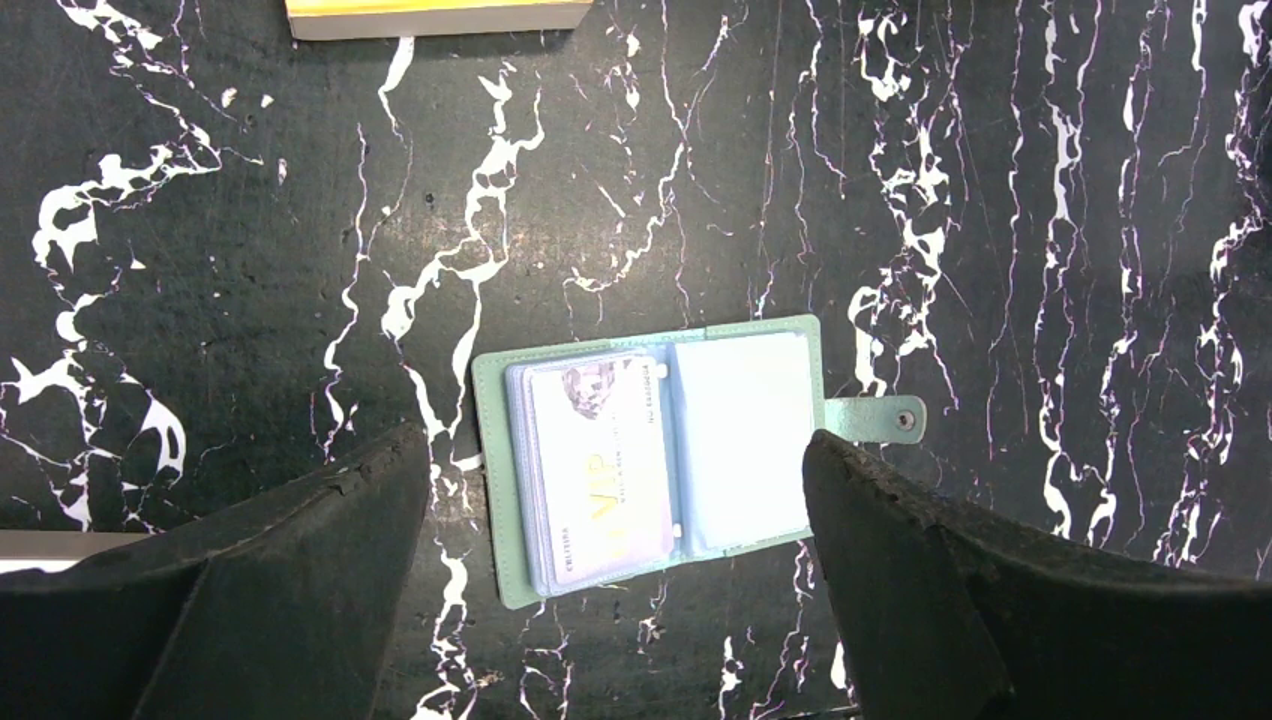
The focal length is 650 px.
**wondering how long the pale credit card at pixel (597, 405) is
[A] 0.9 inches
[B] 1.7 inches
[C] 3.4 inches**
[C]

**Tell me the distance from the viewpoint to the pale credit card at pixel (597, 405).
[A] 10.2 inches
[B] 5.3 inches
[C] 2.8 inches**
[A]

**the pale credit card at pixel (597, 405), width
[A] 0.7 inches
[B] 2.1 inches
[C] 0.4 inches
[D] 1.2 inches**
[B]

